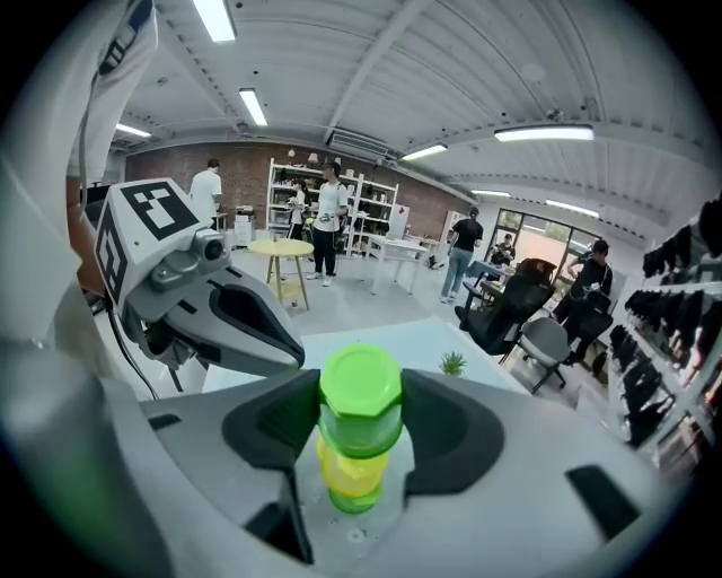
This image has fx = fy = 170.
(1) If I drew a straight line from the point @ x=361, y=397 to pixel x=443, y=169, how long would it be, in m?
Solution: 5.58
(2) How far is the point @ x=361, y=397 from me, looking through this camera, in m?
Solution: 0.08
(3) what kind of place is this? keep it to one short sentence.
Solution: it's a big indoor workspace with a brick wall, shelves and ceiling lights.
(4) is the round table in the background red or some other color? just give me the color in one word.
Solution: yellow
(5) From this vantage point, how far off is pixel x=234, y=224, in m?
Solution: 3.52
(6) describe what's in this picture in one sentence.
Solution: a gripper is holding a green and yellow plastic object above a pale table, with another gripper beside it and several people standing around a large room.
